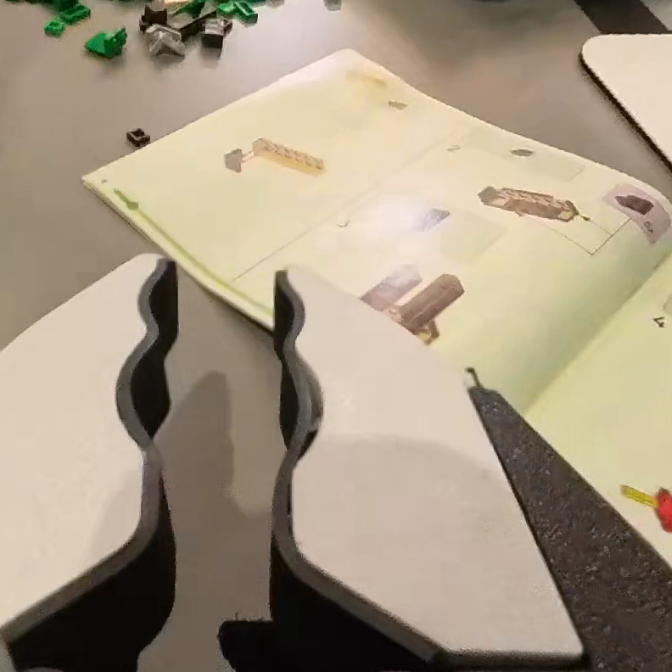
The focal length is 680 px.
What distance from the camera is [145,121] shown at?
0.306 metres

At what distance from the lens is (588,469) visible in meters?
0.242

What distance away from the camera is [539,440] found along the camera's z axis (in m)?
0.092

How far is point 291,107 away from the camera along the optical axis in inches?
13.15

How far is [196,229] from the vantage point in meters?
0.270

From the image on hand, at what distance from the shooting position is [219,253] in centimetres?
26.5
